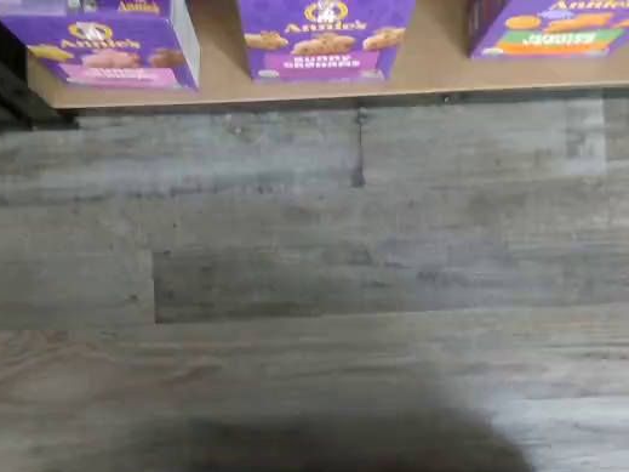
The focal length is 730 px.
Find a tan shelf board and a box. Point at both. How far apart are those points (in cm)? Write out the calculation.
Tan shelf board: at (433, 66), depth ≈ 74.8 cm
Box: at (99, 43), depth ≈ 62.3 cm
Difference in the image plane ≈ 31.4 cm
Depth difference = 74.8 - 62.3 = 12.5 cm
Total distance = sqrt(difference in the image plane^2 + depth difference^2) = sqrt(31.4^2 + 12.5^2) = 33.8 cm
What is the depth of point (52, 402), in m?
0.83
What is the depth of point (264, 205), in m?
0.82
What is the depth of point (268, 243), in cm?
82.2
